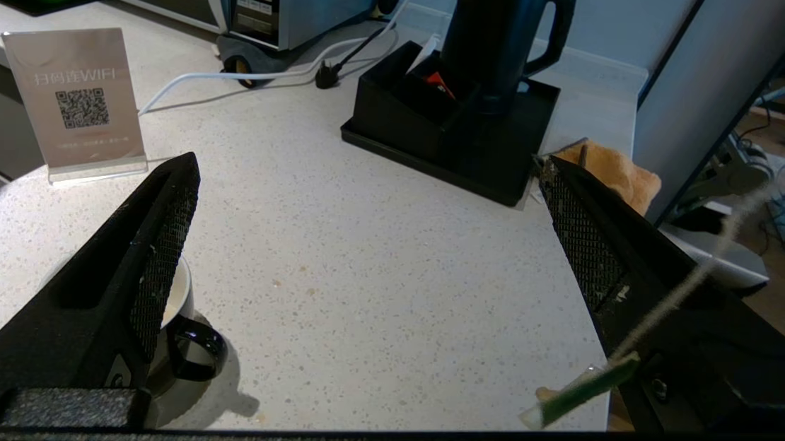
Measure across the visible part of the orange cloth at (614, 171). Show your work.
Real size ≈ 11.3 cm
Edges: (573, 144), (652, 197)
Size in the image = √((652 − 573)² + (197 − 144)²) = 95 px
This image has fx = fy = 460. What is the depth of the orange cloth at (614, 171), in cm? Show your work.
Depth = focal length × real size ÷ size in the image = 460 × 11.3 ÷ 95 = 54.7 cm
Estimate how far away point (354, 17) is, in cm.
87.3
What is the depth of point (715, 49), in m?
0.73
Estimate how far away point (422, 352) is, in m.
0.38
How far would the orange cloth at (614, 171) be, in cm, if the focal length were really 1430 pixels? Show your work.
Depth = focal length × real size ÷ size in the image = 1430 × 11.3 ÷ 95 = 170.1 cm
